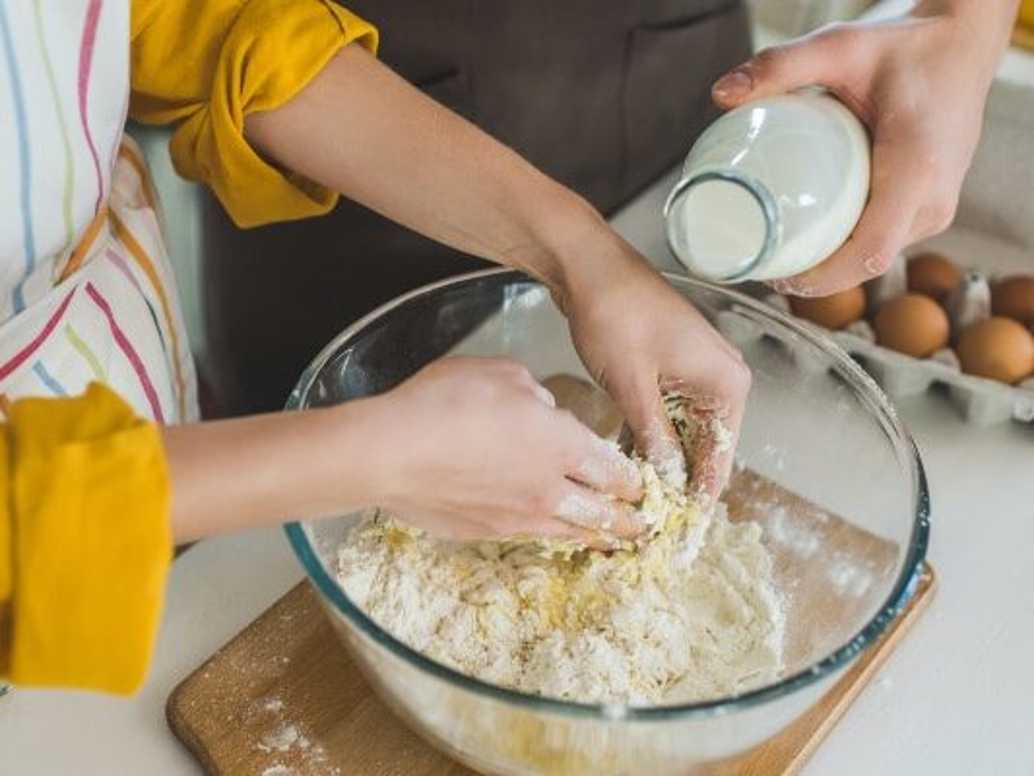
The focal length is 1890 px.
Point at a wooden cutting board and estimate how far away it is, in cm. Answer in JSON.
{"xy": [354, 732], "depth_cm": 86.2}
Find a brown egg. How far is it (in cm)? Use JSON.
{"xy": [912, 324], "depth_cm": 109.4}
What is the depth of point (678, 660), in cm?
85.9
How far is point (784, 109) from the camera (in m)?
0.864
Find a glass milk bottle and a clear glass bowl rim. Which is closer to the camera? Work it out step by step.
Glass milk bottle: at (769, 189), depth ≈ 83.1 cm
Clear glass bowl rim: at (633, 711), depth ≈ 74.4 cm
Compare the depths: 74.4 < 83.1
Closer to the camera: clear glass bowl rim
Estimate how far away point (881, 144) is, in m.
0.892
